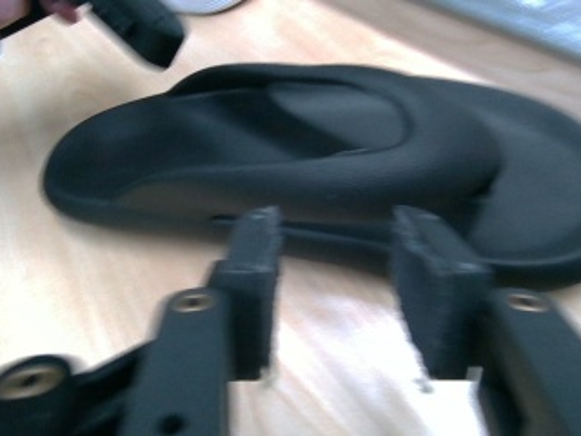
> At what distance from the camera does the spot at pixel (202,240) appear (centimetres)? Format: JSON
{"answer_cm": 20.1}
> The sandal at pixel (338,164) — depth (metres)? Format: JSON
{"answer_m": 0.131}
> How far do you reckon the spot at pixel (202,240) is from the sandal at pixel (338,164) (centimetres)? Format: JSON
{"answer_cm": 9.7}
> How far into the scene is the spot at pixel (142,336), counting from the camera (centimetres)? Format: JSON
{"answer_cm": 17.8}
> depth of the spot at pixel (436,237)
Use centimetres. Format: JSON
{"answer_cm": 8.2}
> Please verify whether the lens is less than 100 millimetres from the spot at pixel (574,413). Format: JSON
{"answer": true}
